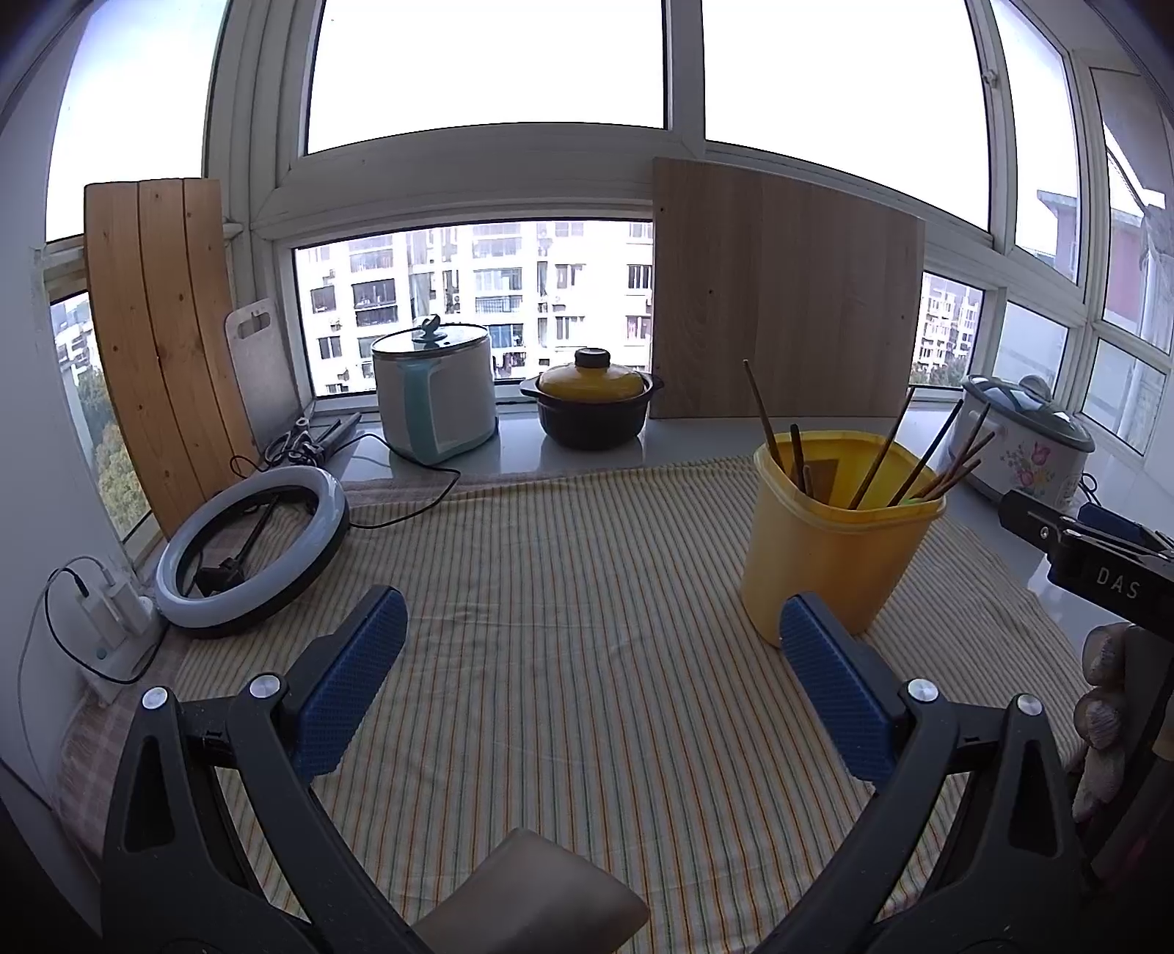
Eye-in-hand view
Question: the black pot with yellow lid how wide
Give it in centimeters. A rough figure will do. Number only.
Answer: 16

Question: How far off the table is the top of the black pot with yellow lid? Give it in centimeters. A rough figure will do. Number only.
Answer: 10

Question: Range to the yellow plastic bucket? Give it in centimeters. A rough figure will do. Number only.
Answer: 25

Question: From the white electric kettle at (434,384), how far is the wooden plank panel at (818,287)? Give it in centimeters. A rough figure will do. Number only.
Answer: 62

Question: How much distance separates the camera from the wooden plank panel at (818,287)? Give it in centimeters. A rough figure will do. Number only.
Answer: 65

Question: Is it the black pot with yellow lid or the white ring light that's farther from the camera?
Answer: black pot with yellow lid

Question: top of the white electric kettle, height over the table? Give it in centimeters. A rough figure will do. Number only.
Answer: 15

